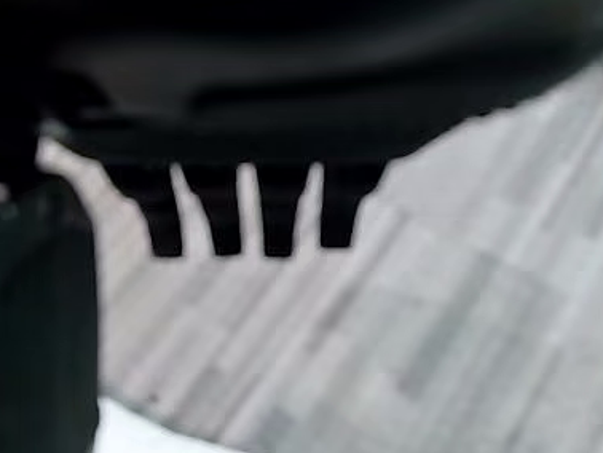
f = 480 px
sensor-to-spot at (310, 155) distance: 7.7 centimeters
the spot at (602, 168) depth: 65.8 centimeters
range to the spot at (246, 431): 52.9 centimeters
measured depth of the spot at (405, 271): 60.8 centimeters
the spot at (134, 426) camera range: 52.4 centimeters
farther target (the spot at (420, 126), the spot at (511, 241)): the spot at (511, 241)
direct distance the spot at (310, 155)–the spot at (405, 271): 55.1 centimeters
straight-line distance the spot at (246, 431) to the spot at (602, 168): 56.2 centimeters
